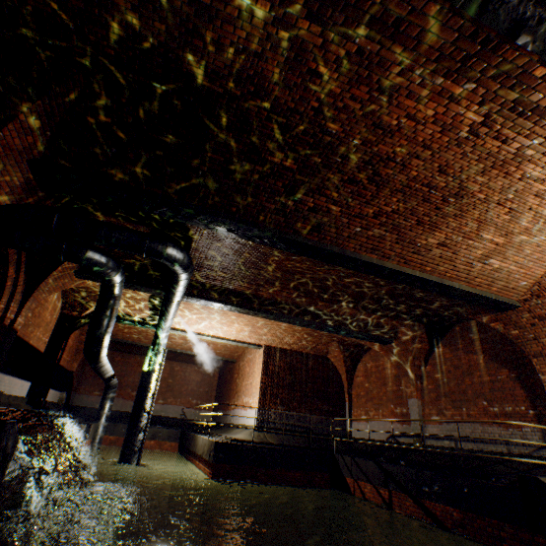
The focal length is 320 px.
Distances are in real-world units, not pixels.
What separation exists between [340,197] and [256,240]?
205cm

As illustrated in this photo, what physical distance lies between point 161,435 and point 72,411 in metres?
5.41

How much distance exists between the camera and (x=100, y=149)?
536cm

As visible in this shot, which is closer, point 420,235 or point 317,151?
point 317,151

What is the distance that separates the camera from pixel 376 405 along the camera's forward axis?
14828mm

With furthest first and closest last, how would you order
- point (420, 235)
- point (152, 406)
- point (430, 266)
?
point (152, 406), point (430, 266), point (420, 235)

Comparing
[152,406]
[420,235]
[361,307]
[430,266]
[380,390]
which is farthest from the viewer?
[380,390]

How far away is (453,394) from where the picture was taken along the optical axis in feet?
37.5

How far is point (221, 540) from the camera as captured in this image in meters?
10.6

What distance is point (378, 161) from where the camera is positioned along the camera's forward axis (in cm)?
540

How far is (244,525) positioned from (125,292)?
9422mm

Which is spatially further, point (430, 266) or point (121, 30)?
point (430, 266)

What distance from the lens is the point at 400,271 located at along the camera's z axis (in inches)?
307

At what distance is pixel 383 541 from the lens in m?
9.92

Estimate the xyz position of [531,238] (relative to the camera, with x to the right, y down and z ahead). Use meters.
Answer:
(5.54, -0.74, 6.98)

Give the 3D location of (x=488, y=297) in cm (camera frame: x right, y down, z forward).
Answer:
(571, 63, 863)

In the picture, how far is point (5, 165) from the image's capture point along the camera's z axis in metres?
5.19

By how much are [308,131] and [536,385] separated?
9.65 metres

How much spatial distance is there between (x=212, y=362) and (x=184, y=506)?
1035 centimetres

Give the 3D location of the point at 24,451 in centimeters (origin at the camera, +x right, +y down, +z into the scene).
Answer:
(-424, 304, 525)

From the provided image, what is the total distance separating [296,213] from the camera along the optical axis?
6.51 meters

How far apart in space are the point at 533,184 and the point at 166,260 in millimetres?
7615

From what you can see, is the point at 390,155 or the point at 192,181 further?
the point at 192,181
